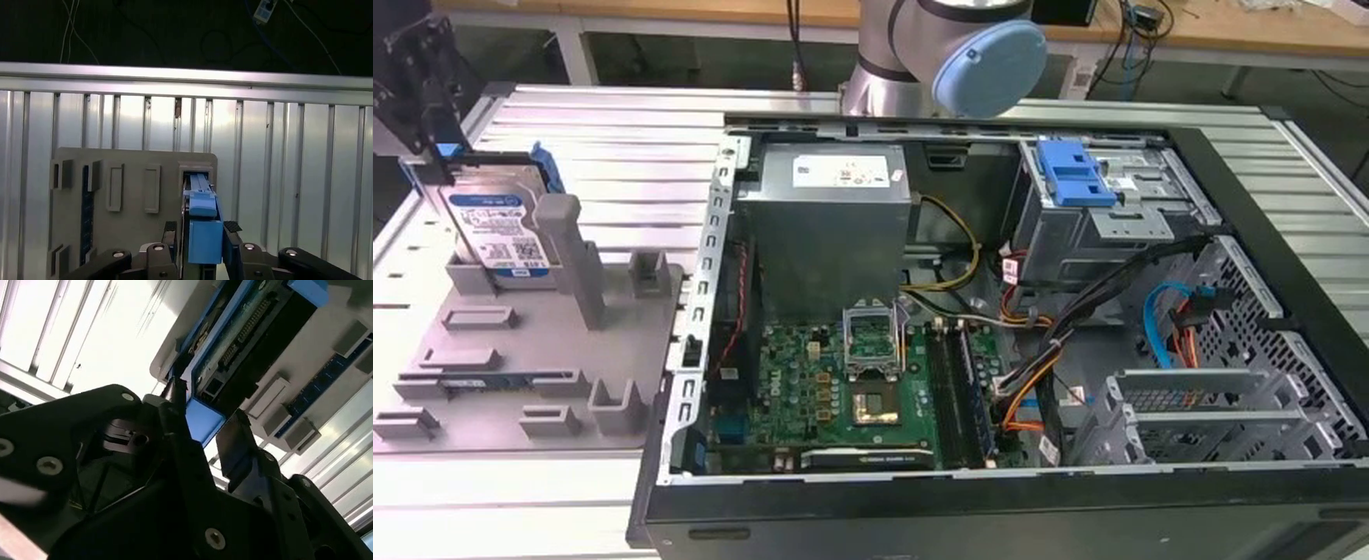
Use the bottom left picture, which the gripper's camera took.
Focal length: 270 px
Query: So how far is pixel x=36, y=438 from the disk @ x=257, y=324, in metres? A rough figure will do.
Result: ~0.10 m
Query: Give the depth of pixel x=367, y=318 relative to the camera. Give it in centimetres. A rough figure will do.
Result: ~13 cm
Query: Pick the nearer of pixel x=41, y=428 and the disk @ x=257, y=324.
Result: pixel x=41, y=428
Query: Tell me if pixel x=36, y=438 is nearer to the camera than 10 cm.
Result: yep
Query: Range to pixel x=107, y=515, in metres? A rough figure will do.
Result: ~0.07 m
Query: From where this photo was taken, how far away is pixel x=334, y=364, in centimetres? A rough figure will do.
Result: ~27 cm
